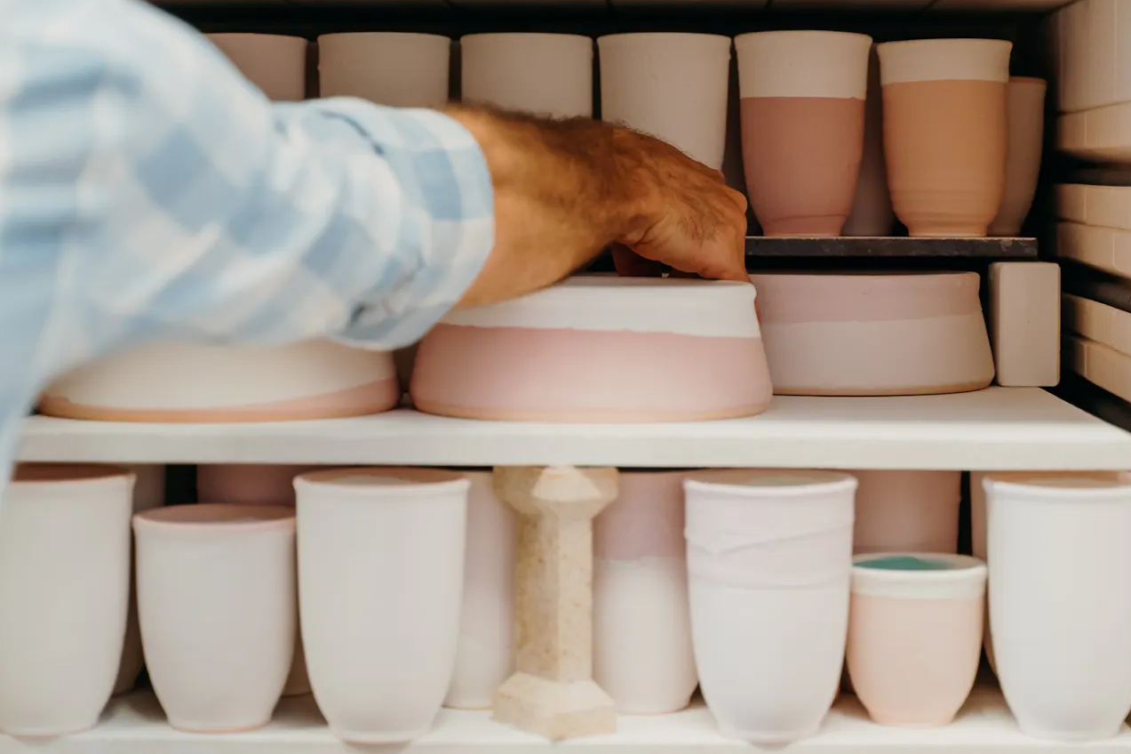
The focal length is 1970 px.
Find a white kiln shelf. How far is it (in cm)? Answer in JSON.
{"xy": [667, 443], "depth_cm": 98.5}
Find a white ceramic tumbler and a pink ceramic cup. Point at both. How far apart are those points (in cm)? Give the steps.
White ceramic tumbler: pixel (380, 597), depth ≈ 97.8 cm
Pink ceramic cup: pixel (915, 635), depth ≈ 99.6 cm
Offset in the image plane ≈ 26.9 cm
Depth offset = 99.6 - 97.8 = 1.8 cm
Distance = √(offset in the image plane² + depth offset²) = √(26.9² + 1.8²) = 27.0 cm
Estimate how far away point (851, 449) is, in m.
0.990
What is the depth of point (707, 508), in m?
0.986
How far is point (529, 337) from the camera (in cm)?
101.3
